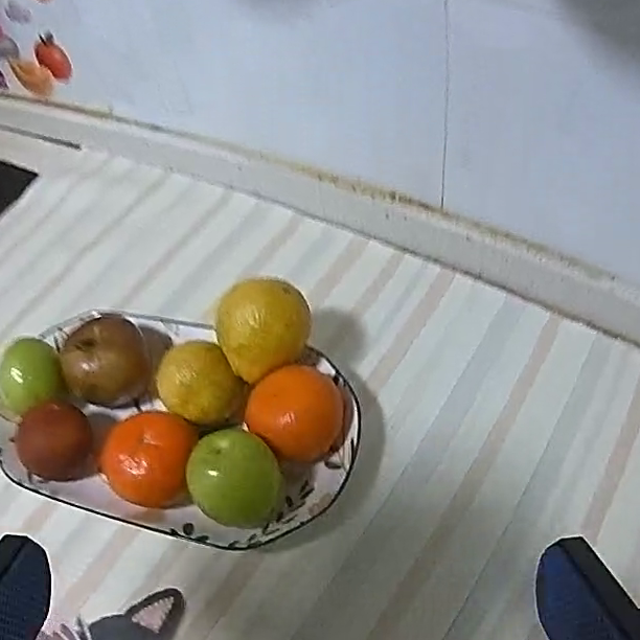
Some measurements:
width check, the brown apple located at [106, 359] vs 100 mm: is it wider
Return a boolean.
false

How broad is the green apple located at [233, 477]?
57 mm

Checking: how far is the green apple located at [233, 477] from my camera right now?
364 mm

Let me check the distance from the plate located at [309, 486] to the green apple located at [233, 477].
63 mm

